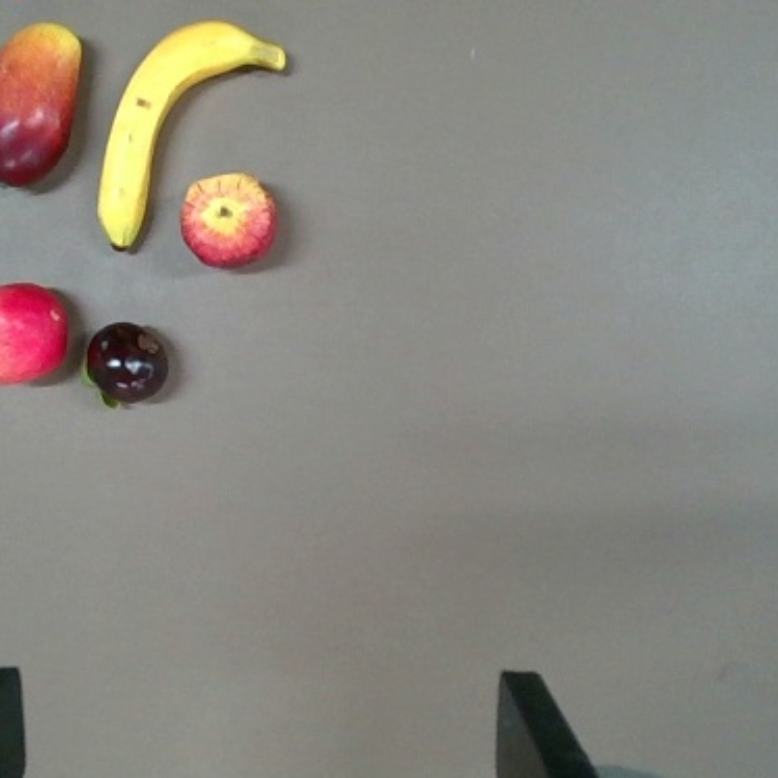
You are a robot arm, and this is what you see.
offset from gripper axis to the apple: Left by 45 mm / up by 157 mm
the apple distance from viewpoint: 566 mm
